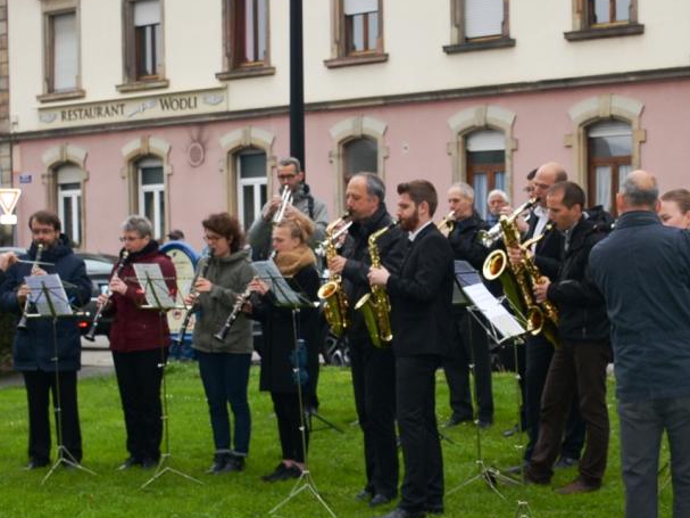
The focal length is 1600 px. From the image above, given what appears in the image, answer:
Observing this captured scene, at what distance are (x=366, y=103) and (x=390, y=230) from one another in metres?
22.4

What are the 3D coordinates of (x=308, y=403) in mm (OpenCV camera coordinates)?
(-298, 1186, 13190)

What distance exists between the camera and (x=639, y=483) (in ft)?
25.3

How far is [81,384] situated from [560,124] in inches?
546

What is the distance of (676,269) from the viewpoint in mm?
7586

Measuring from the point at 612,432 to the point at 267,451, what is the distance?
2846 millimetres

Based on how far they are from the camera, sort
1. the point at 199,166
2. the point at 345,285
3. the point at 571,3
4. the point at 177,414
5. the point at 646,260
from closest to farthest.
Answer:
the point at 646,260 → the point at 345,285 → the point at 177,414 → the point at 571,3 → the point at 199,166

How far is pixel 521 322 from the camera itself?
959 cm

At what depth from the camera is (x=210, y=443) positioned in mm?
13232

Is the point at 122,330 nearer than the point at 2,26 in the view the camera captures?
Yes

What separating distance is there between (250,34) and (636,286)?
27308mm

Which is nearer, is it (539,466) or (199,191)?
(539,466)

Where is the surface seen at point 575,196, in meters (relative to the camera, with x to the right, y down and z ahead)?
(1.44, -0.39, 9.97)

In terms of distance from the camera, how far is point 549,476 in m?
10.8

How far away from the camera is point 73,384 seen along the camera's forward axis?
482 inches

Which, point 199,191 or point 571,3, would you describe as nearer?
point 571,3

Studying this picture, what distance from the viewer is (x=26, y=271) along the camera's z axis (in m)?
12.4

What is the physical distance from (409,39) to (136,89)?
7671 millimetres

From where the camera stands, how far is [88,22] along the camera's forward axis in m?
37.0

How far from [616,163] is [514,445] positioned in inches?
673

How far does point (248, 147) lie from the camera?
34.5m

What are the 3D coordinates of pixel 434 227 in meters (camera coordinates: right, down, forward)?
(0.53, -0.19, 9.53)

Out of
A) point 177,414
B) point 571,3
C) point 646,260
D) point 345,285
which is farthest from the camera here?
point 571,3
